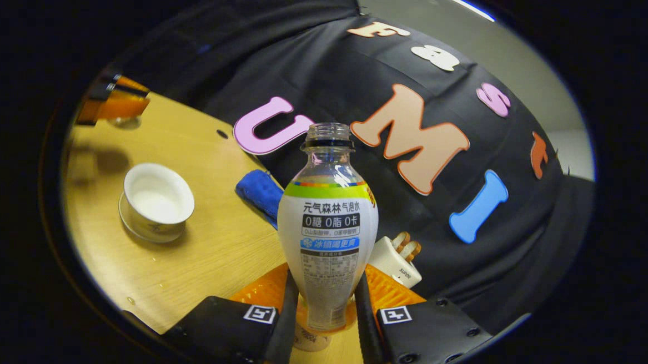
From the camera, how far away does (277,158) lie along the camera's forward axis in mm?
680

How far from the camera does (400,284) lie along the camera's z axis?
3.72 inches

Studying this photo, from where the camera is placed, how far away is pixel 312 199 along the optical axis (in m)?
0.084

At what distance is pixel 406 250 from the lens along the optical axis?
1.229 ft

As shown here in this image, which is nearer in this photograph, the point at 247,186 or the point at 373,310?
the point at 373,310

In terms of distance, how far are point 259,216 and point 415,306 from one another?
0.378 metres

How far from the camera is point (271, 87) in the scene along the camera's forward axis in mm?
694

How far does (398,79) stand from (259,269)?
2.816 feet

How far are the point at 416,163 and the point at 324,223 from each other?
58.6cm

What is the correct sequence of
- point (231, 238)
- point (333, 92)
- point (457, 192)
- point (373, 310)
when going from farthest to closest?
point (333, 92) → point (457, 192) → point (231, 238) → point (373, 310)

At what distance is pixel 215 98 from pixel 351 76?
66.6 cm

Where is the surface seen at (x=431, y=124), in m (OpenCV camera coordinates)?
(0.403, -0.248, 0.556)

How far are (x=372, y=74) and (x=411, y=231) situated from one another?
732 millimetres

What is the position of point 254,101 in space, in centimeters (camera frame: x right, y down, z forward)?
(-32.2, -42.4, 70.2)

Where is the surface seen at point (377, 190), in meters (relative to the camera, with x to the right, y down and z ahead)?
(0.188, 0.034, 0.599)

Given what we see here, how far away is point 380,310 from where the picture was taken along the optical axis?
66 millimetres

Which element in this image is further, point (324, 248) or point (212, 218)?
point (212, 218)

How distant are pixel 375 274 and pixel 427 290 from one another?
63.7 cm

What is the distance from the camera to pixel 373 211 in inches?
3.63

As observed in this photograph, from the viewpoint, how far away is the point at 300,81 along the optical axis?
2.273 ft

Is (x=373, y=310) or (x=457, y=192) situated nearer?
(x=373, y=310)

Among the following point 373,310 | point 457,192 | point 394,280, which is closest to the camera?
point 373,310

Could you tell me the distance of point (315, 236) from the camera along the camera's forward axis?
80mm
